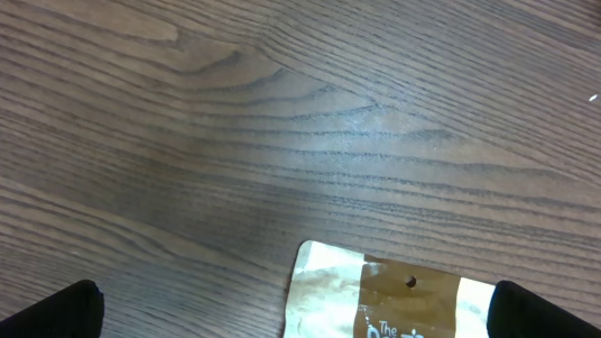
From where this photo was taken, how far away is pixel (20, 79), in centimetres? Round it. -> 22 centimetres or so.
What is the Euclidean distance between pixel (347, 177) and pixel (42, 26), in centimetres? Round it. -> About 21 centimetres apart.
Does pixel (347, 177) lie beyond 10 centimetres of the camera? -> Yes.
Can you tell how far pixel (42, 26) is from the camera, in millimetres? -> Close to 219 millimetres.
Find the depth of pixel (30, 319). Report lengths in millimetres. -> Roughly 69 millimetres from the viewpoint.
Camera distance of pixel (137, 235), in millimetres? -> That's 231 millimetres.
